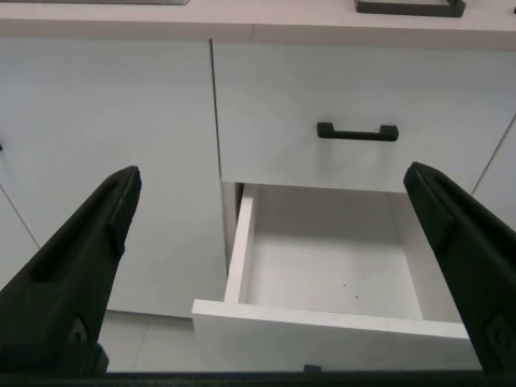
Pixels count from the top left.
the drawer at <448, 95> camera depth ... 419 millimeters
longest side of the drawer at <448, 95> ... 362 millimeters
